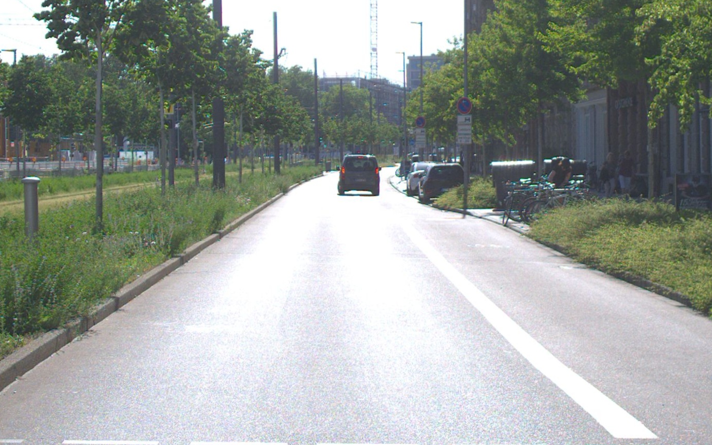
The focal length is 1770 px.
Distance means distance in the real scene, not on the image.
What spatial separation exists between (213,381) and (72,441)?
2.68 metres

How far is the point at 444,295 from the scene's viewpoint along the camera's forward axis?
20793mm

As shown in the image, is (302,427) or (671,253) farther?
(671,253)

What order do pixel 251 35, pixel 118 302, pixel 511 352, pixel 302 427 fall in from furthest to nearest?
pixel 251 35 > pixel 118 302 > pixel 511 352 > pixel 302 427

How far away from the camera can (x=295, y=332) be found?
16.1 metres

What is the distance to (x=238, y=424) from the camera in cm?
1048

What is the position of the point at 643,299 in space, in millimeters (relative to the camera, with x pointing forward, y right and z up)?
(21256, 3437, -911)

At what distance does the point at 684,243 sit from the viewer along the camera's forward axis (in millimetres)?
24545

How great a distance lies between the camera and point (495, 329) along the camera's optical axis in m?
16.8

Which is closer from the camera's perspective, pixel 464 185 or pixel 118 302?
pixel 118 302

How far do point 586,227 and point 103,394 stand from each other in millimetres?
21801

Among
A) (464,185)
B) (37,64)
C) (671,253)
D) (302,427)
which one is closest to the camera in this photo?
(302,427)

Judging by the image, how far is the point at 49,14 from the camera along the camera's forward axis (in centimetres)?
2644

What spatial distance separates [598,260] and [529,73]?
2881cm

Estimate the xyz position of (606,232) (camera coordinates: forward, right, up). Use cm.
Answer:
(3048, 430, -17)

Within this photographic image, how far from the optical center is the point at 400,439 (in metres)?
9.99

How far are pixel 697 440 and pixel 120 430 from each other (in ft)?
10.8

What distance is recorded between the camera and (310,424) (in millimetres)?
10418

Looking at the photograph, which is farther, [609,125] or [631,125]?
[609,125]

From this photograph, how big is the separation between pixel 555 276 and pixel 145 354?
39.0ft

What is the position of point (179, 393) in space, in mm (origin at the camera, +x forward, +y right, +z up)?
(11680, -1159, -1117)

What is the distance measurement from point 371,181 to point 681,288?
57.5 metres

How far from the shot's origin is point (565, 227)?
34.2 metres
